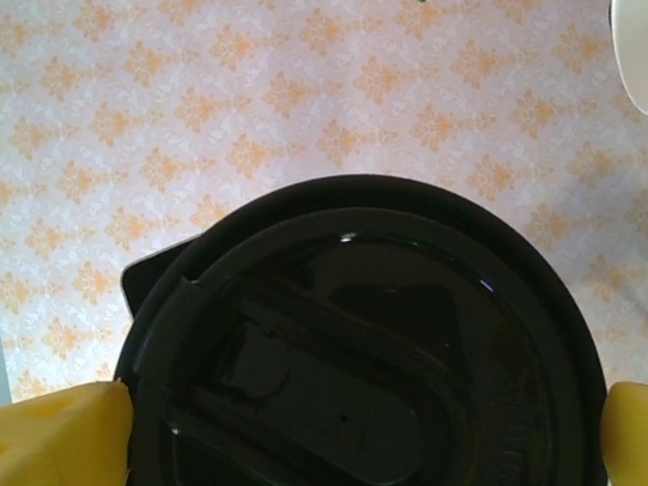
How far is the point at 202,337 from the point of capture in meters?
0.09

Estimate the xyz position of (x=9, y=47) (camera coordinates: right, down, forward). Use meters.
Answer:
(-0.433, -0.270, 0.769)

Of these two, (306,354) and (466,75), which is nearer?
(306,354)

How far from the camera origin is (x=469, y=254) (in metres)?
0.08

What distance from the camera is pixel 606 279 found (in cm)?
66.0

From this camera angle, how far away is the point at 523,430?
8.0 cm

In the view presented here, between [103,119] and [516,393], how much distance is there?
0.77 metres

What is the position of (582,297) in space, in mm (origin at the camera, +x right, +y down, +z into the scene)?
(322, 69, 668)

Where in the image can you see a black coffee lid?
(361, 389)

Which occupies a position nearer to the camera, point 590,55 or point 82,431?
point 82,431

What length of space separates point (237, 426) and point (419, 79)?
64.2 cm

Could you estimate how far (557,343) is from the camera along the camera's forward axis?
79 millimetres

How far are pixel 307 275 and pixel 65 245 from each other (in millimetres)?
785

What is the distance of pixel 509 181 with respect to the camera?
666 mm

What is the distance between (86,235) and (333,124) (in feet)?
1.23

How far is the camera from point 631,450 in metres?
0.08

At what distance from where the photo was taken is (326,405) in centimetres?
8.4
